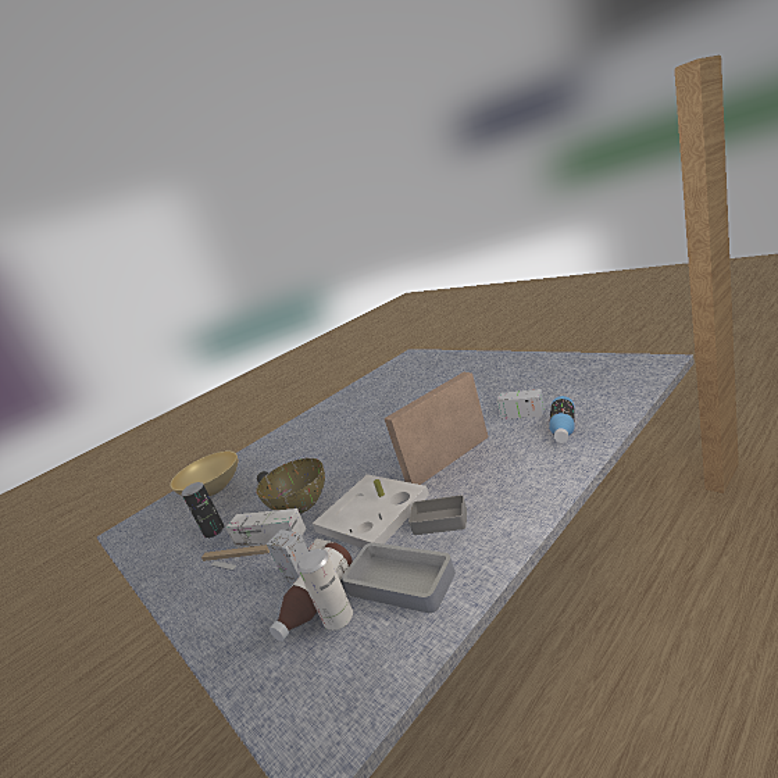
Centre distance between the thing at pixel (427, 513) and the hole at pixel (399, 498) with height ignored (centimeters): 11
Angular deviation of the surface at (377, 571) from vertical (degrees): 90
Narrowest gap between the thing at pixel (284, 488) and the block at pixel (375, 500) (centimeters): 5
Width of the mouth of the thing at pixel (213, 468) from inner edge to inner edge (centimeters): 19
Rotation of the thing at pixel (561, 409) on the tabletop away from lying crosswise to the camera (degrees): 71
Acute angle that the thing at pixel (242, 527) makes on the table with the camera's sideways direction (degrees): 15
